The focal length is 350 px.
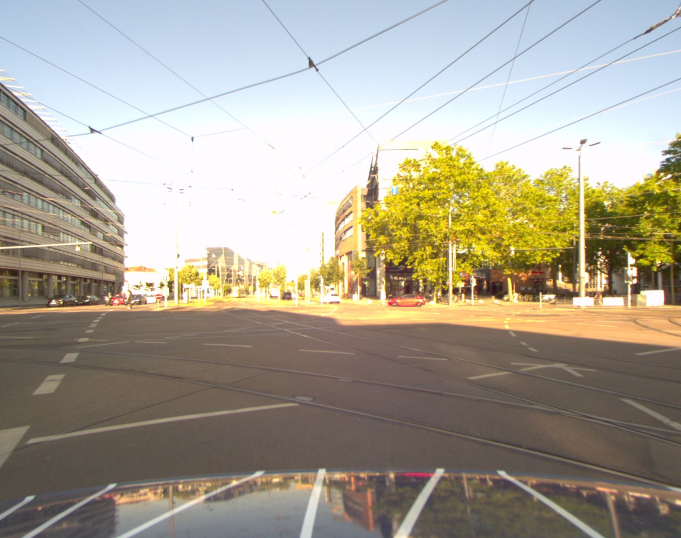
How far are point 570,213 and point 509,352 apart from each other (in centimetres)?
4990

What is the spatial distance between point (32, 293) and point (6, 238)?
9467 millimetres

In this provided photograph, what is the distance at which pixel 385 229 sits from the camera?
47687mm

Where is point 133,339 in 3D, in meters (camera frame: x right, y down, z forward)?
(-6.65, 2.27, 10.69)

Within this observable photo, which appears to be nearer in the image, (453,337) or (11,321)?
(453,337)

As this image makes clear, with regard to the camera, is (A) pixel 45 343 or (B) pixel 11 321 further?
(B) pixel 11 321

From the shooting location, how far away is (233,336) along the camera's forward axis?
503 inches

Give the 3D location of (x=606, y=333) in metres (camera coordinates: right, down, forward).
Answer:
(9.95, 2.47, 13.50)

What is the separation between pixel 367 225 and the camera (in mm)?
48871

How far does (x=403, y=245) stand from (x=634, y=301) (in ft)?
75.7

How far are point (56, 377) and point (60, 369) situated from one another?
0.90m

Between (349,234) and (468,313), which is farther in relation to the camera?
(349,234)

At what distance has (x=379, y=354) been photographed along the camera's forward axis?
926 centimetres

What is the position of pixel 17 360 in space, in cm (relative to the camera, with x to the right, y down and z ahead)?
(-802, 227, 808)

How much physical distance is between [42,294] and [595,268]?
86.8 m

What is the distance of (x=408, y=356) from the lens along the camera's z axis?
29.7 ft

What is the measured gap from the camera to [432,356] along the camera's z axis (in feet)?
29.7

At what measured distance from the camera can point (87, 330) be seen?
1465 centimetres

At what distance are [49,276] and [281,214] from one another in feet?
155

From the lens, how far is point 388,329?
48.6 ft

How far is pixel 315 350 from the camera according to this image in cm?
982

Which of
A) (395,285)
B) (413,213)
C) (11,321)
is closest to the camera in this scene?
(11,321)

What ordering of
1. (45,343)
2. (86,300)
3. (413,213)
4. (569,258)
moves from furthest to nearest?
(569,258) > (86,300) > (413,213) > (45,343)
